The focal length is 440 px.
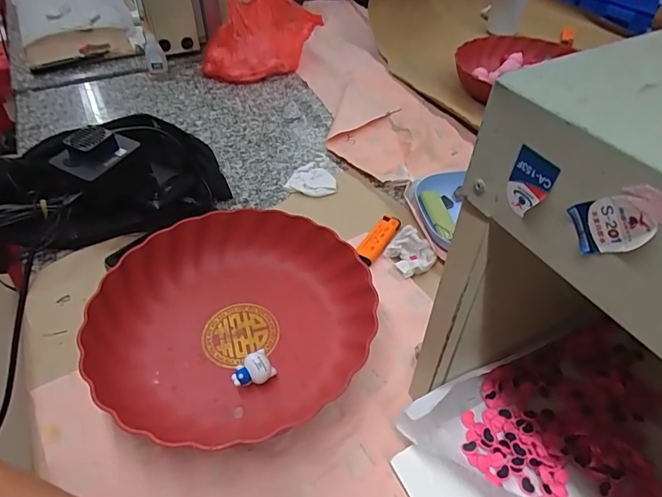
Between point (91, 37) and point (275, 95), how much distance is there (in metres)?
0.80

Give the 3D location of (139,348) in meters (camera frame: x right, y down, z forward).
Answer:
(-0.173, 0.090, 0.397)

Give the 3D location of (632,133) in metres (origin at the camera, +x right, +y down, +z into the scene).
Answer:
(0.104, -0.040, 0.152)

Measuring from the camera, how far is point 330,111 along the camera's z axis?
0.74m

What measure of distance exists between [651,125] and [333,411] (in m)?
0.30

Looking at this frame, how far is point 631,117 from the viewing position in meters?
0.16

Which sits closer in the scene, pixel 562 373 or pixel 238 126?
pixel 562 373

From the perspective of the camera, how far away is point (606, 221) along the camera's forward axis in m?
0.16

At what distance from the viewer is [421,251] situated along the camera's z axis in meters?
0.48

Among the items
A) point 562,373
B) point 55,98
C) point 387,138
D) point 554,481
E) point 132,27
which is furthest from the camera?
point 55,98

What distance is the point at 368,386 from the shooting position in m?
0.38

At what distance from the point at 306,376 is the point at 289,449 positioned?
6.1 centimetres

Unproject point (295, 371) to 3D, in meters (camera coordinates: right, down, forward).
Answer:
(-0.031, 0.109, 0.388)

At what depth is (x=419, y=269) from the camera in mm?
471

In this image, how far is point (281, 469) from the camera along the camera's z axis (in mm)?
331

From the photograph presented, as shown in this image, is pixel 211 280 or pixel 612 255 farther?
pixel 211 280

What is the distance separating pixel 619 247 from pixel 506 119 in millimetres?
68

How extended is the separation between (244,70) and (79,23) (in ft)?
2.70

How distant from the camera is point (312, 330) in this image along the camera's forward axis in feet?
1.39

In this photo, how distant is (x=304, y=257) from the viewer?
47.0cm

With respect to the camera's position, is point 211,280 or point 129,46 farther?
point 129,46

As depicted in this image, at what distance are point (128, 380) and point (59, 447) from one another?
0.220ft

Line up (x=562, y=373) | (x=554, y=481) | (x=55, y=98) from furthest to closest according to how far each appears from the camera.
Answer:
1. (x=55, y=98)
2. (x=562, y=373)
3. (x=554, y=481)
